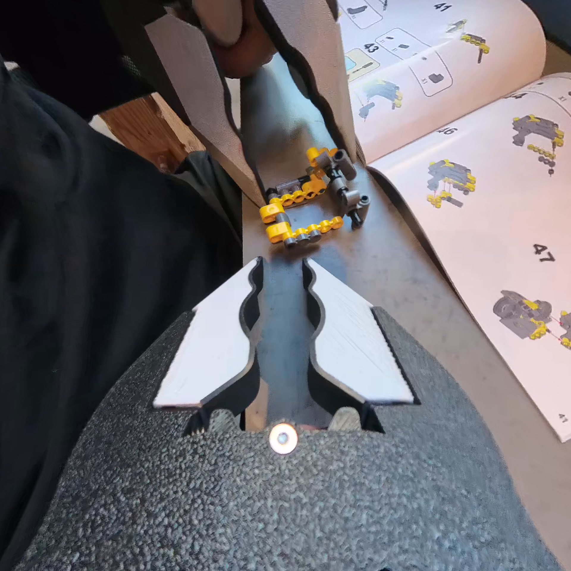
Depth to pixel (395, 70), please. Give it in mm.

Roughly 159 millimetres

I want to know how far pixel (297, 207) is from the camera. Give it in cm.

Roughly 16.5 centimetres

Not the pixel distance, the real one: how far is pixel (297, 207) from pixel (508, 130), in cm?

Roughly 13.1 centimetres

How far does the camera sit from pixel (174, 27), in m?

Roughly 0.113 metres

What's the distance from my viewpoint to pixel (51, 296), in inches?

Roughly 4.3 inches

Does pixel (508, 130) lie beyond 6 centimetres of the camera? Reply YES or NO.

YES

